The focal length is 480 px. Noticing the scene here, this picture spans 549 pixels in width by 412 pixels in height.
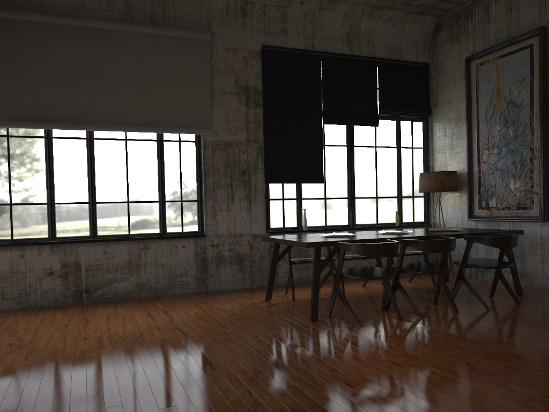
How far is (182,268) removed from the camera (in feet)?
26.8

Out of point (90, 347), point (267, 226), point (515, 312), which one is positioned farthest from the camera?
point (267, 226)

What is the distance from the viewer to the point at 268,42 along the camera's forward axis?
869 centimetres

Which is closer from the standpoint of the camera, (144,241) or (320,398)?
(320,398)

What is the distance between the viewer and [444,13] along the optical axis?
9.58 meters

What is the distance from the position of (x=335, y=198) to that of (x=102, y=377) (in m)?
6.16

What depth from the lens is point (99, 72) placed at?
7.59 metres

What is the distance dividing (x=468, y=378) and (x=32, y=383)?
12.0ft

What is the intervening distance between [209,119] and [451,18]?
534 centimetres

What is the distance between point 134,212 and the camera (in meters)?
7.96

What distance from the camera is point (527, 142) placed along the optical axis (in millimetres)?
7910

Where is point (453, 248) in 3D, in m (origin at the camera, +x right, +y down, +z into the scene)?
(2.32, 0.35, 6.13)

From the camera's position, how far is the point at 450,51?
376 inches

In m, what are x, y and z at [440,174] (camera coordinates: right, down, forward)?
(3.18, -0.90, 9.07)

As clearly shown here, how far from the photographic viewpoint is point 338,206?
9410mm

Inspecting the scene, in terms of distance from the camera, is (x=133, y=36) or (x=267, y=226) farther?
(x=267, y=226)

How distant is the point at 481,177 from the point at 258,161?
416cm

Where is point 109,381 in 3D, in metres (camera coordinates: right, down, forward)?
(-1.40, 1.36, 4.03)

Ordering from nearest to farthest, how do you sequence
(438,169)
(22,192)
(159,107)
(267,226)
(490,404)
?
(490,404) < (22,192) < (159,107) < (267,226) < (438,169)

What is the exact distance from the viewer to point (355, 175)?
955 cm

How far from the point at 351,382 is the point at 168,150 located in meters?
5.53

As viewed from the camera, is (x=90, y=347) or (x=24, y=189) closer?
(x=90, y=347)

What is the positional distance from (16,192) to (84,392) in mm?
4645
